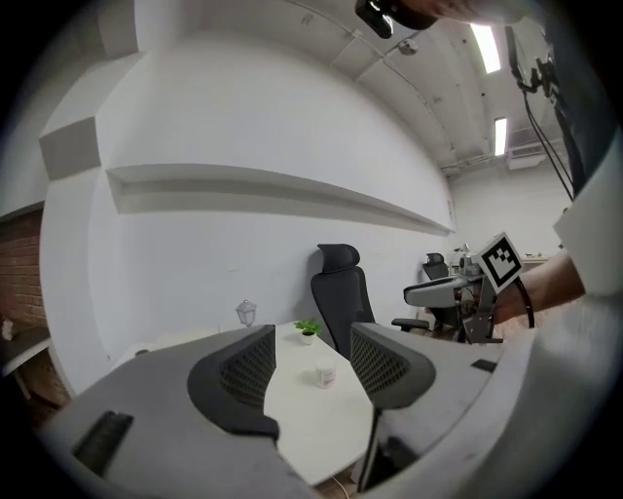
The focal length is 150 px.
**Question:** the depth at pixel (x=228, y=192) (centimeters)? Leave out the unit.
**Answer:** 66.9

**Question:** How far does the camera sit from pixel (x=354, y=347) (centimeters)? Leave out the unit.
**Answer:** 9.9

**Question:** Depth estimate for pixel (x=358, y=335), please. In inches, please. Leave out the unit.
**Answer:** 3.8

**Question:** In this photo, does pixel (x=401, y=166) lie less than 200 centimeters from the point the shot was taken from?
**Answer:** Yep

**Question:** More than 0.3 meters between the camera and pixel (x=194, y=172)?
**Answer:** Yep

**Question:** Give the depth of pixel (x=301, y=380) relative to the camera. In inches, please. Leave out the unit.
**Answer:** 13.0

